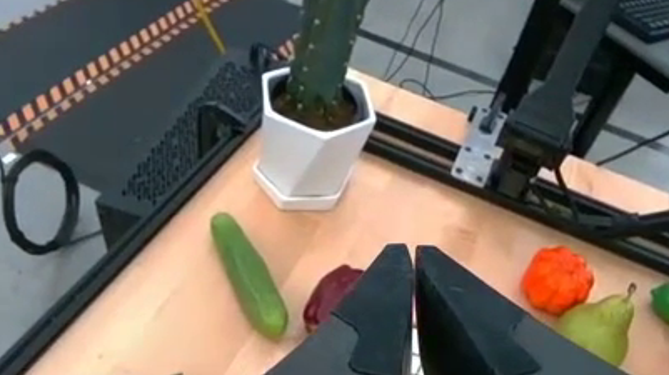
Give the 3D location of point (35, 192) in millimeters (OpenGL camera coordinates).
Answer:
(-905, -15, -1680)

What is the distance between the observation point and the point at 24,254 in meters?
1.552

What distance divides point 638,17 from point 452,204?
672 millimetres

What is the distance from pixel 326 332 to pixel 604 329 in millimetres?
576

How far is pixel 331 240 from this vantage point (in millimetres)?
669

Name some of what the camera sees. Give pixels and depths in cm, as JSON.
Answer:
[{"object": "green cactus", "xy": [317, 94], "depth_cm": 60.6}]

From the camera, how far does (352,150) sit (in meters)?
0.643

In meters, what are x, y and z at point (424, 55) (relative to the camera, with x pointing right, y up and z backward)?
(0.454, 0.660, -2.672)

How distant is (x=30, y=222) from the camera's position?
1.606 meters

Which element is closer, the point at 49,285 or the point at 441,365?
the point at 441,365

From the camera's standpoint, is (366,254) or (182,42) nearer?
(366,254)

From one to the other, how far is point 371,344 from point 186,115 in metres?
1.169

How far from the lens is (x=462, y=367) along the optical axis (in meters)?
0.069

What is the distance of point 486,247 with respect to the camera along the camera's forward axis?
0.696 m

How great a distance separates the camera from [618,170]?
223.0 centimetres

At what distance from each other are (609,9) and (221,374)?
1.869ft

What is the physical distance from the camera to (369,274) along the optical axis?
8.9cm

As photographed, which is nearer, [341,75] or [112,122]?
[341,75]
